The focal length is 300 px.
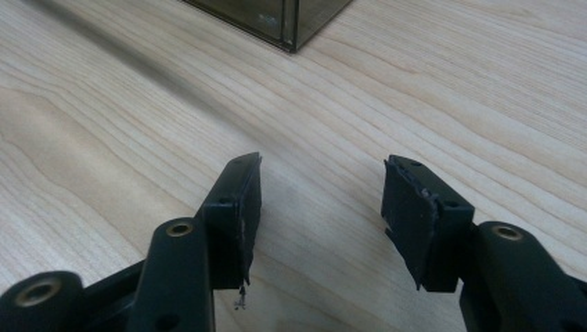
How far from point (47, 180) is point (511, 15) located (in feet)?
0.838

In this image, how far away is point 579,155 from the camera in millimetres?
130

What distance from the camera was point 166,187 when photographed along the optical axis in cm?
11.3

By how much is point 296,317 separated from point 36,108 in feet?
0.452

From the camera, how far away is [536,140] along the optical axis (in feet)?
0.439

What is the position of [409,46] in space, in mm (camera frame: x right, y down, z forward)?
(63, -65, 162)

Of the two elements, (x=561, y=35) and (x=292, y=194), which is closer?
(x=292, y=194)

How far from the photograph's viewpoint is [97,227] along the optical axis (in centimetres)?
10.4

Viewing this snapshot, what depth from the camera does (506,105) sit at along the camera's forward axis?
14.4 centimetres

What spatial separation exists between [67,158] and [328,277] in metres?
0.110

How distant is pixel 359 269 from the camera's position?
0.102m

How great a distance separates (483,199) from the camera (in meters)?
0.117

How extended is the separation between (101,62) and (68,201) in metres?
0.074

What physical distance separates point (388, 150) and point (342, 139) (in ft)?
0.065

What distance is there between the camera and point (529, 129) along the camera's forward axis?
0.449 feet

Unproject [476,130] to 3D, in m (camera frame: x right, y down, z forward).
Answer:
(0.083, -0.016, 0.135)

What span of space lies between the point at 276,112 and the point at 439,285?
0.092 m

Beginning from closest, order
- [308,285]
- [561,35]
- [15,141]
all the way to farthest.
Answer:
1. [308,285]
2. [15,141]
3. [561,35]

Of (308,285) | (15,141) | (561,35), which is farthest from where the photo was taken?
(561,35)

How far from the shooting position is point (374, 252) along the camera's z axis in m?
0.105

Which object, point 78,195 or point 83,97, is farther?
point 83,97

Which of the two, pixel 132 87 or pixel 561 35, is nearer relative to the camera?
pixel 132 87

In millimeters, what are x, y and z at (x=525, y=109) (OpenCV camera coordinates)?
(111, -27, 143)
